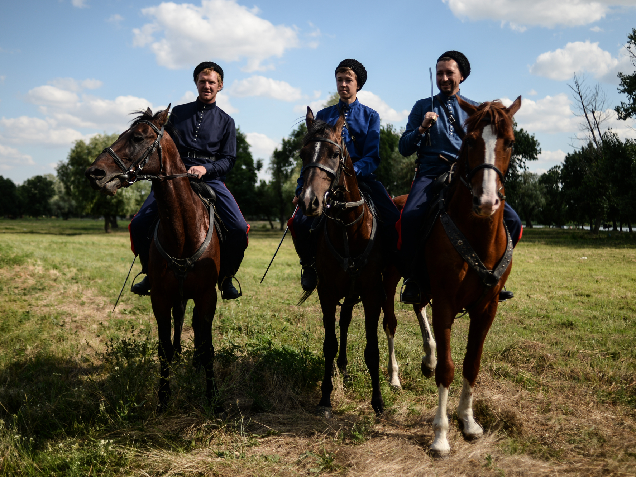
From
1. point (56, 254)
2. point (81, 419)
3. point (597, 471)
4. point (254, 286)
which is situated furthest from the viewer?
point (56, 254)

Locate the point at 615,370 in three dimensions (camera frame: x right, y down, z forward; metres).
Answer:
(3.74, 1.66, 5.23)

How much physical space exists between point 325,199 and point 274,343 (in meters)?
3.19

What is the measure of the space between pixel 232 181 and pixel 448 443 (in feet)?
187

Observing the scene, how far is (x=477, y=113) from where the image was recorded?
3.69 meters

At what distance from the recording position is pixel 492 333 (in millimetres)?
7315

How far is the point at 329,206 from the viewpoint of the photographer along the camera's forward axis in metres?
4.39

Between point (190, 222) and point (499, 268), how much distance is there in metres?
3.27

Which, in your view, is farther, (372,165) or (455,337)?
(455,337)

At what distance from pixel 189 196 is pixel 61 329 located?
4.87 m

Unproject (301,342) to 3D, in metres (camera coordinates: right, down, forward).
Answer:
(-0.26, 1.59, 6.44)

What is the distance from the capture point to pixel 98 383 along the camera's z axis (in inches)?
198

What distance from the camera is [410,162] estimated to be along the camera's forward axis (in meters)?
41.2

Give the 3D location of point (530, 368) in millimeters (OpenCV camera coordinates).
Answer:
(2831, 1739, 5560)

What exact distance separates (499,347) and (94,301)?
29.0ft

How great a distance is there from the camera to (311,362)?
216 inches

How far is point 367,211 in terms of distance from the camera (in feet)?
16.0

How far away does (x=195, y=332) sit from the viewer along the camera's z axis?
5.50 metres

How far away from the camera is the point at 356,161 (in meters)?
5.27

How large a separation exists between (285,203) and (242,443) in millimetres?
48380

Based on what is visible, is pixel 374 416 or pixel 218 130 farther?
pixel 218 130

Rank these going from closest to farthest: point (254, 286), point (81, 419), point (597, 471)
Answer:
1. point (597, 471)
2. point (81, 419)
3. point (254, 286)
